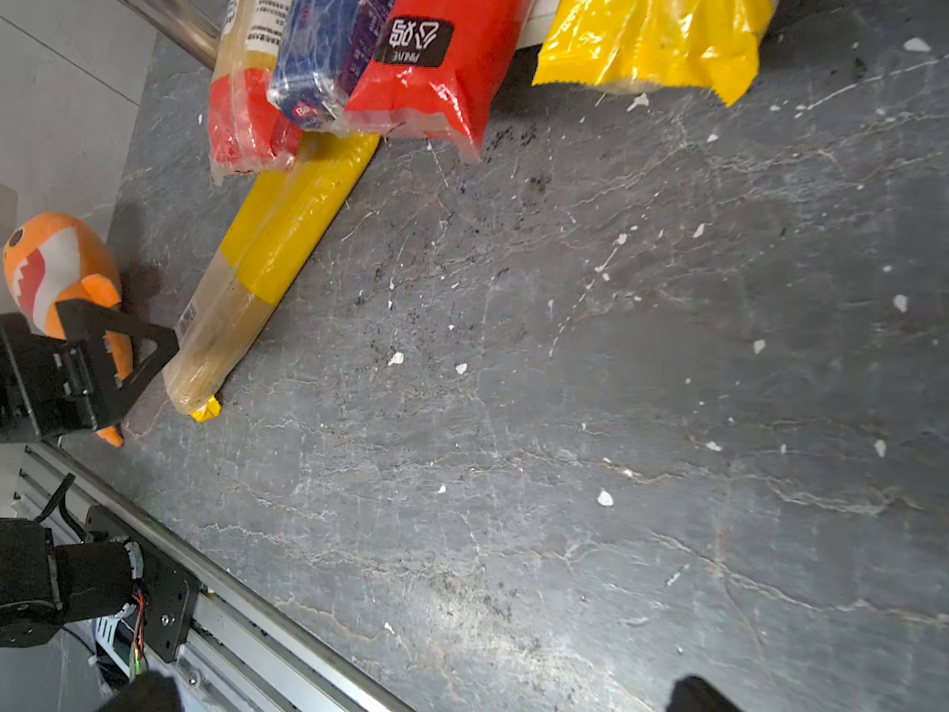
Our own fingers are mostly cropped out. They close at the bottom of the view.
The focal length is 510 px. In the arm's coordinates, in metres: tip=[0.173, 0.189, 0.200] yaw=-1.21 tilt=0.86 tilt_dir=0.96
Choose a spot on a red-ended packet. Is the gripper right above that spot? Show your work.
Red-ended packet: pixel (431, 80)
Going straight down, the gripper lands at: (629, 583)
Offset right in the picture ~ -0.044 m
Offset up in the picture ~ 0.210 m
Picture right, in the arm's axes = (cos(yaw), sin(yaw)) = (cos(-1.21), sin(-1.21)) = (0.353, -0.936)
Picture up, in the arm's axes = (-sin(yaw), cos(yaw)) = (0.936, 0.353)
Move = offset right * picture right + offset up * picture up = -0.044 * (0.353, -0.936) + 0.210 * (0.936, 0.353) = (0.181, 0.115) m
New position = tip + move = (0.173, 0.189) + (0.181, 0.115) = (0.354, 0.304) m
Distance to move = sqrt(0.181**2 + 0.115**2) = 0.214 m
Lined up (within 0.02 m)? 0.214 >= 0.02, so no
